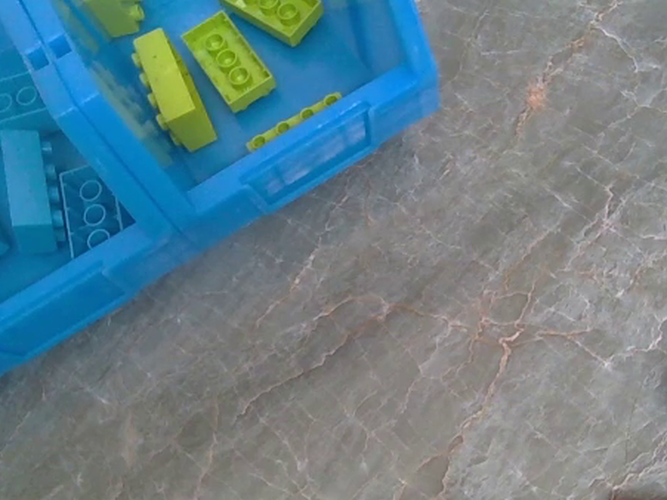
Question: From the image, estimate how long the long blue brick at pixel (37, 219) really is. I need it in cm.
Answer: ~7.2 centimetres

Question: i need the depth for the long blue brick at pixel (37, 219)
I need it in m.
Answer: ~0.316 metres

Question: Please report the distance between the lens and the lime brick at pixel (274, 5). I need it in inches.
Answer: ~14.3 inches

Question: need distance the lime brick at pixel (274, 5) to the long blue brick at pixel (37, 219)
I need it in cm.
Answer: ~19.3 centimetres

